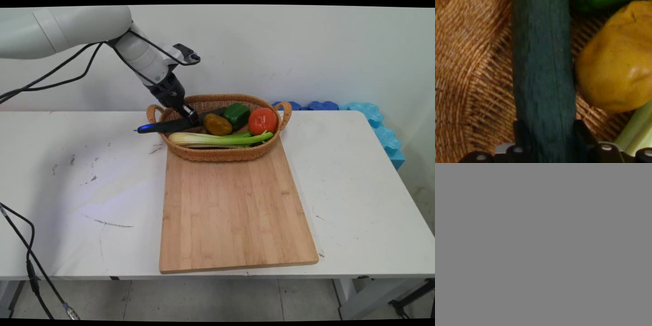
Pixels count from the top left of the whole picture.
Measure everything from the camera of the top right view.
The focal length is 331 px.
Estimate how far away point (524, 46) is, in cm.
20.9
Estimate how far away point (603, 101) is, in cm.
19.6
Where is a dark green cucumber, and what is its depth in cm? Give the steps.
Pixel: (542, 75)
Opposite edges: (513, 81), (573, 77)
Size in pixels = √((573 - 513)² + (81 - 77)²) = 60 px
True size ≈ 3.6 cm
Distance from the camera = focal length × true size / size in pixels = 331 × 3.6 / 60 = 19.9 cm
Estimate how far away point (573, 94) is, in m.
0.203
